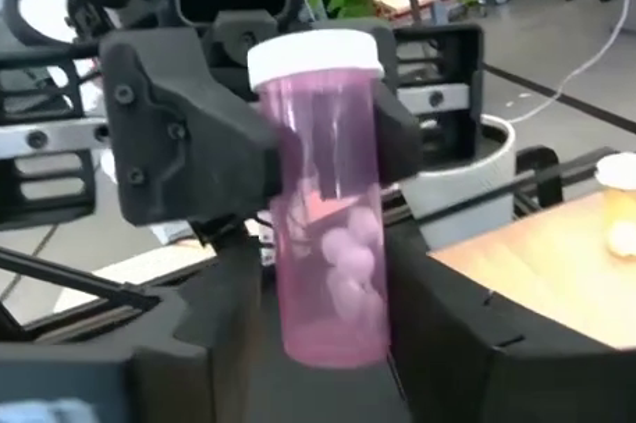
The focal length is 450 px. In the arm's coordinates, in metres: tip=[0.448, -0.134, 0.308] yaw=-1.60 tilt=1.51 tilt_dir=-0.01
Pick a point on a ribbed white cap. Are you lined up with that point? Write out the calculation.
Ribbed white cap: at (313, 56)
Going straight down, the gripper lands at: (315, 251)
Offset right in the image ≈ 0.014 m
Offset up in the image ≈ -0.004 m
Image right, in the arm's axes = (cos(yaw), sin(yaw)) = (cos(-1.60), sin(-1.60)) = (-0.029, -1.000)
Image up, in the arm's axes = (-sin(yaw), cos(yaw)) = (1.000, -0.029)
Move = offset right × image right + offset up × image up = 0.014 × (-0.029, -1.000) + (-0.004) × (1.000, -0.029) = (-0.004, -0.014) m
New position = tip + move = (0.448, -0.134) + (-0.004, -0.014) = (0.444, -0.148) m
Distance to move = √((-0.004)² + (-0.014)²) = 0.015 m
Lined up (within 0.02 m)? 0.015 < 0.02, so yes
